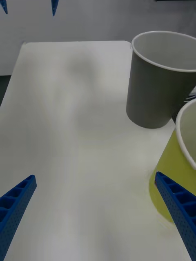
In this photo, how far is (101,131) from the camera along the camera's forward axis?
0.53m

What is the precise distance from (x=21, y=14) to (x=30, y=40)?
229 millimetres

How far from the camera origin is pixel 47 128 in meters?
0.52

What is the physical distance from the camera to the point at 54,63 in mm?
764

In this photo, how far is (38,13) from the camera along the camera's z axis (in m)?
1.47

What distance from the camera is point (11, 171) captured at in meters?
0.42

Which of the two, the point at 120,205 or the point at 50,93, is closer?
the point at 120,205

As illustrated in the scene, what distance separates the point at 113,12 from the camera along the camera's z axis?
1.57 meters

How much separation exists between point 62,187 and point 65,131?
0.597 feet

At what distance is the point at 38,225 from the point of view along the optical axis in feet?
1.15

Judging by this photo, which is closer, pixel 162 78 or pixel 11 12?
pixel 162 78

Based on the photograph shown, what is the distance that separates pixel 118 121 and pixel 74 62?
414mm

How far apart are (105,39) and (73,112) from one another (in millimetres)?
1559

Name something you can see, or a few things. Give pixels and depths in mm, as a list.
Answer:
- gray bin (156, 90): 402 mm

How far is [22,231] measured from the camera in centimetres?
34.3

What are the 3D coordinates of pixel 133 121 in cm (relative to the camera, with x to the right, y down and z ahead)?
(12.6, -3.4, 54.9)

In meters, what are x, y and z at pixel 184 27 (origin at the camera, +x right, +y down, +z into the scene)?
(1.008, -1.197, 1.818)

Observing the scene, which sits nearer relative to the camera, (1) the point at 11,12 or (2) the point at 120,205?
(2) the point at 120,205
